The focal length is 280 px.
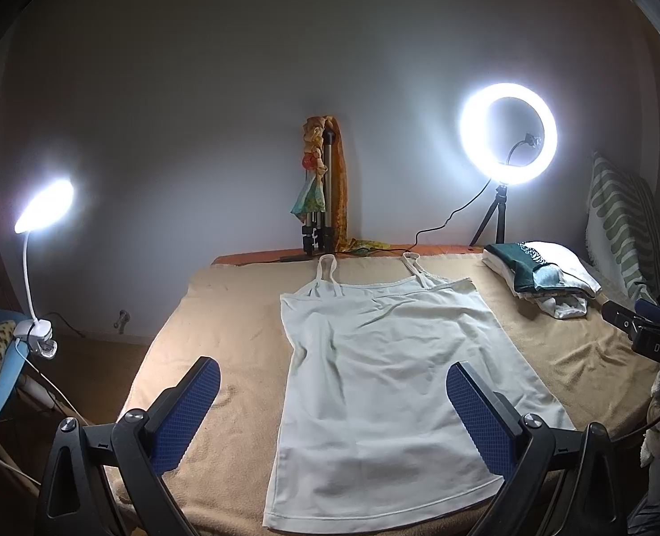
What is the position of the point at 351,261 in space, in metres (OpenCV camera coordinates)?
(0.050, -0.016, 0.639)

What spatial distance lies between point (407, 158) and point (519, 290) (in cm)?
41.5

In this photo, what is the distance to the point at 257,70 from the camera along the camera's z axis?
0.522 metres

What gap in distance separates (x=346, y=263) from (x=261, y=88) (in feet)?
1.572

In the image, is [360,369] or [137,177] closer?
[360,369]

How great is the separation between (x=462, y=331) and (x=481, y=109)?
1.665 ft

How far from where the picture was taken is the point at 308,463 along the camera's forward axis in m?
0.226

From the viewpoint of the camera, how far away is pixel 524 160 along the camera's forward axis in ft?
1.821

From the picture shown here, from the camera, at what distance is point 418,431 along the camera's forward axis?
25.1 centimetres

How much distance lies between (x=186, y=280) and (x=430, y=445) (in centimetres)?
77.5

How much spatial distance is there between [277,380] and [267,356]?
0.164 feet

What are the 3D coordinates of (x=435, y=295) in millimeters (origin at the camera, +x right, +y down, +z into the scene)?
(199, 51, 490)

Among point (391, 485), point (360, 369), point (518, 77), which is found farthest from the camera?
point (518, 77)

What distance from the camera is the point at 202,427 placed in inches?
10.31

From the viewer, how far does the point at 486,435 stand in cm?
6.8

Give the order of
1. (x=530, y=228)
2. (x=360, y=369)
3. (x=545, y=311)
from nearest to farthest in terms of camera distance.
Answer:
(x=360, y=369)
(x=545, y=311)
(x=530, y=228)

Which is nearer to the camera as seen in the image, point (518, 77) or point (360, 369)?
point (360, 369)

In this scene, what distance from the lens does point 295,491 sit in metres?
0.199

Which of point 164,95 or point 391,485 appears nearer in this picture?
point 391,485

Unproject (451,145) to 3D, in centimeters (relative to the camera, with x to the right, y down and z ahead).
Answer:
(31.4, -32.2, 61.3)

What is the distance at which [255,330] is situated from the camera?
1.410 feet

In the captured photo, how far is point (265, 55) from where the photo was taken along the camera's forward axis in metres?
0.505

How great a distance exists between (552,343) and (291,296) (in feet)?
1.606
